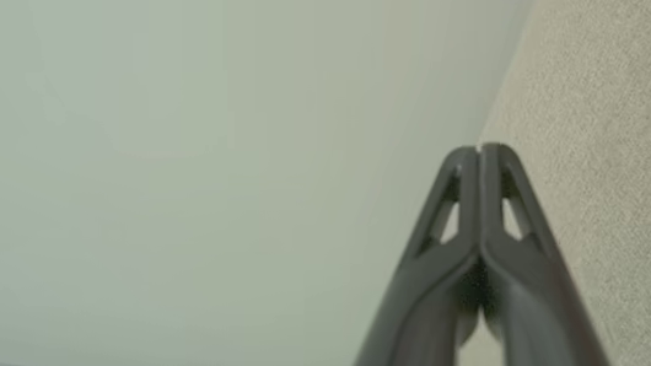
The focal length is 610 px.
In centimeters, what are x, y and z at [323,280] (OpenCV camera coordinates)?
(0.4, 17.2, 112.4)

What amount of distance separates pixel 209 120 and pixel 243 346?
1.632 ft

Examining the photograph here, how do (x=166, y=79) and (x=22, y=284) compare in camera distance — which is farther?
(x=22, y=284)

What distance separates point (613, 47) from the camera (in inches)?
12.20

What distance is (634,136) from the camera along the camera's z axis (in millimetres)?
276

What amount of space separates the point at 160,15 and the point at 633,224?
70.2 cm

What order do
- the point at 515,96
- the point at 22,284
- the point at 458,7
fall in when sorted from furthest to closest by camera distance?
the point at 22,284 → the point at 458,7 → the point at 515,96

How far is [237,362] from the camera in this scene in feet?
4.134

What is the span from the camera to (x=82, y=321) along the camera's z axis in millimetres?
1160

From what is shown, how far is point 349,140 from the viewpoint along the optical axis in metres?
0.940

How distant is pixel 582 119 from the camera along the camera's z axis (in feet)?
1.094

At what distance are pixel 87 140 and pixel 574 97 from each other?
75.7cm

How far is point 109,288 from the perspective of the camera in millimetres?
1115

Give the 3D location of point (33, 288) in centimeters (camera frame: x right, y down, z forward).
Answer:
(-45.3, 16.3, 110.8)

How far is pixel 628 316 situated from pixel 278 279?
882 mm

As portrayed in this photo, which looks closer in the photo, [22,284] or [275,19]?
[275,19]

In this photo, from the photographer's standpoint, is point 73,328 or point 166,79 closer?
point 166,79

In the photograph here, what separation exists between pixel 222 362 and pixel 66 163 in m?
0.504

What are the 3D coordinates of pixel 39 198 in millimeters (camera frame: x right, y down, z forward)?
(-405, 19, 998)

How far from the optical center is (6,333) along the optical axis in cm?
117.2

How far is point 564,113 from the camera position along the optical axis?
1.183ft

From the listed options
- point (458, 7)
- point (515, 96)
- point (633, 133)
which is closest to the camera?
point (633, 133)

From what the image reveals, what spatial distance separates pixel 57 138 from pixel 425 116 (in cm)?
51.5
